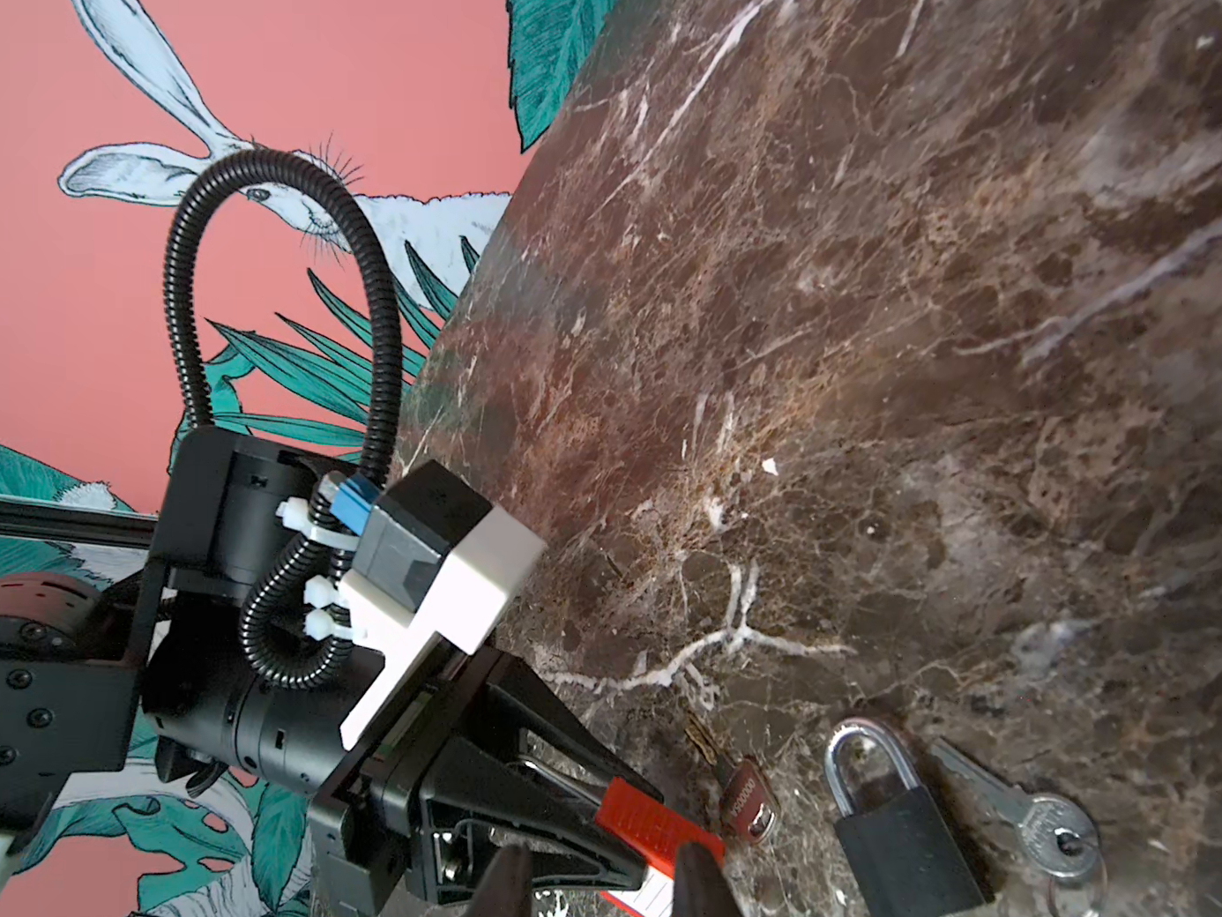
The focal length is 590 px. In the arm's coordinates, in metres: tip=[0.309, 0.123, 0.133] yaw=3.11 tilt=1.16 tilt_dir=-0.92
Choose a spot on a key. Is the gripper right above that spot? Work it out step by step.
Key: pixel (1052, 826)
Going straight down, the gripper lands at: (935, 821)
Offset right in the image ≈ 0.023 m
Offset up in the image ≈ 0.000 m
Image right, in the arm's axes = (cos(yaw), sin(yaw)) = (cos(3.11), sin(3.11)) = (-1.000, 0.032)
Image up, in the arm's axes = (-sin(yaw), cos(yaw)) = (-0.032, -1.000)
Move = offset right × image right + offset up × image up = 0.023 × (-1.000, 0.032) + 0.000 × (-0.032, -1.000) = (-0.023, 0.001) m
Goal = tip + move = (0.309, 0.123) + (-0.023, 0.001) = (0.286, 0.124) m
Distance to move = √((-0.023)² + 0.001²) = 0.023 m
Lined up (within 0.02 m)? 0.023 ≥ 0.02, so no
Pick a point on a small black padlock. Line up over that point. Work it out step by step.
Small black padlock: pixel (916, 881)
Going straight down, the gripper lands at: (935, 821)
Offset right in the image ≈ -0.007 m
Offset up in the image ≈ -0.014 m
Image right, in the arm's axes = (cos(yaw), sin(yaw)) = (cos(3.11), sin(3.11)) = (-1.000, 0.032)
Image up, in the arm's axes = (-sin(yaw), cos(yaw)) = (-0.032, -1.000)
Move = offset right × image right + offset up × image up = -0.007 × (-1.000, 0.032) + (-0.014) × (-0.032, -1.000) = (0.007, 0.014) m
Goal = tip + move = (0.309, 0.123) + (0.007, 0.014) = (0.316, 0.137) m
Distance to move = √(0.007² + 0.014²) = 0.016 m
Lined up before moving (within 0.02 m)? 0.016 < 0.02, so yes
